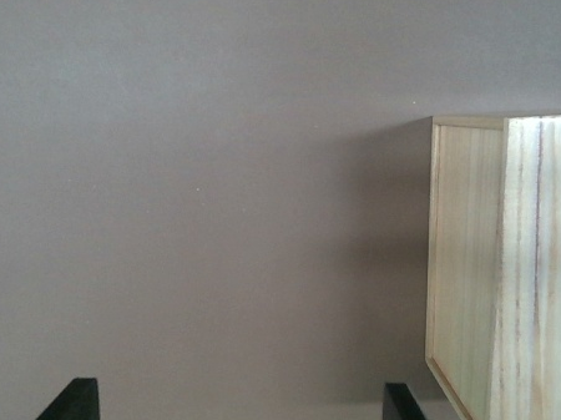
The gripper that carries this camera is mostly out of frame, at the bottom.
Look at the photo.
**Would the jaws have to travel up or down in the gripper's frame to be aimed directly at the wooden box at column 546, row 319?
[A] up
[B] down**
B

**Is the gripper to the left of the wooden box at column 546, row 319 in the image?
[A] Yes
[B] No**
A

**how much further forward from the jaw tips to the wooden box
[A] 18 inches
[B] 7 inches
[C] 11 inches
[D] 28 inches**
C

